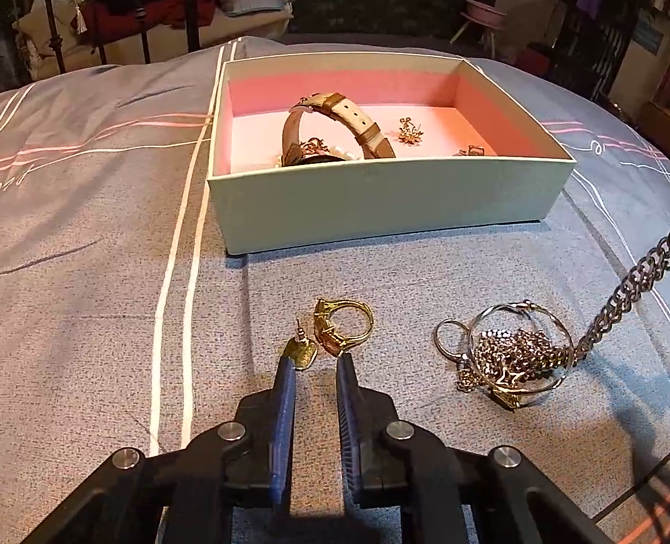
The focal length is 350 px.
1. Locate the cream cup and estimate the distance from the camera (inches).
Cream cup not found
2. Find the bedspread. Give the pixel, then the depth in inches.
(32,290), 5.3 inches
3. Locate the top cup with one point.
Not in this picture
